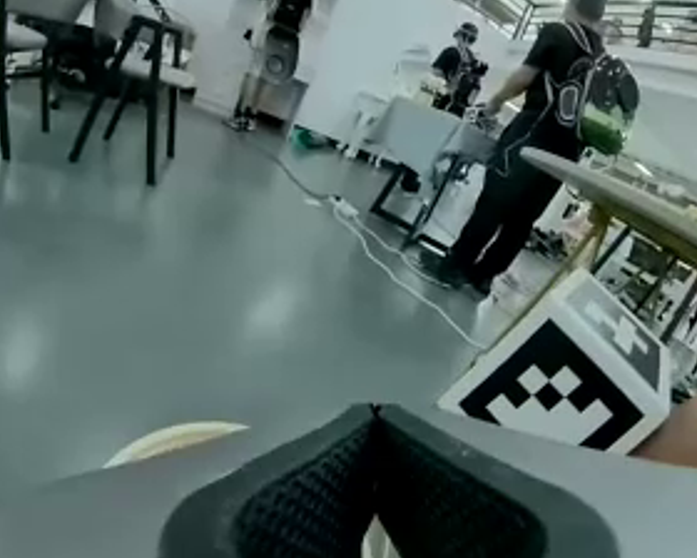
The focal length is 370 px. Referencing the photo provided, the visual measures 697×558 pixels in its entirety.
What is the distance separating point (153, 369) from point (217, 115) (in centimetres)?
317.4

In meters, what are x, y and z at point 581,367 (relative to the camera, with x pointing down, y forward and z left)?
(0.035, 0.127, -0.086)

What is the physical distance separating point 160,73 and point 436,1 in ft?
13.531

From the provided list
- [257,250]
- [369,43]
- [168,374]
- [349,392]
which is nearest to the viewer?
[168,374]

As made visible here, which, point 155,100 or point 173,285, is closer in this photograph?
point 173,285

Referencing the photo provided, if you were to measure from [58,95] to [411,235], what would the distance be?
2301mm

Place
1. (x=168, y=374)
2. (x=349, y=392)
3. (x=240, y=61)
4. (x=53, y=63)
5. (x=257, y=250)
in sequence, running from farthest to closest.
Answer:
(x=240, y=61) → (x=53, y=63) → (x=257, y=250) → (x=349, y=392) → (x=168, y=374)

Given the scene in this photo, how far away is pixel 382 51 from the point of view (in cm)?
397.7

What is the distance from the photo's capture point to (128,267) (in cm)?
100.7

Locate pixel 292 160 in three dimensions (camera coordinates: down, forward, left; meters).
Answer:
(-0.948, 2.929, 0.461)

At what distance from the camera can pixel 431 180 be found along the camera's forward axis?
5.847 ft

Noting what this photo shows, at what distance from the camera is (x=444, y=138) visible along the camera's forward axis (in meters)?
1.699

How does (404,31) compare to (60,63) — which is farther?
(404,31)

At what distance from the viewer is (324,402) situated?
92.0cm

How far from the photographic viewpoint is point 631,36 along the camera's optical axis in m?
4.000

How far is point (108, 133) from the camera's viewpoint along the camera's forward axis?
1.698 meters

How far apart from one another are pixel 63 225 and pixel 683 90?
18.675ft

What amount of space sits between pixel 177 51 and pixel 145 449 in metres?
1.900

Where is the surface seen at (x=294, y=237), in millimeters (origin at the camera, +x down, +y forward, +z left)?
(-181, 1674, 241)

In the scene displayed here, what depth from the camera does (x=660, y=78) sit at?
3420mm

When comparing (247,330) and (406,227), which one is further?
(406,227)

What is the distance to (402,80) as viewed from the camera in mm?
4232

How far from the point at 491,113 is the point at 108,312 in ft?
6.026
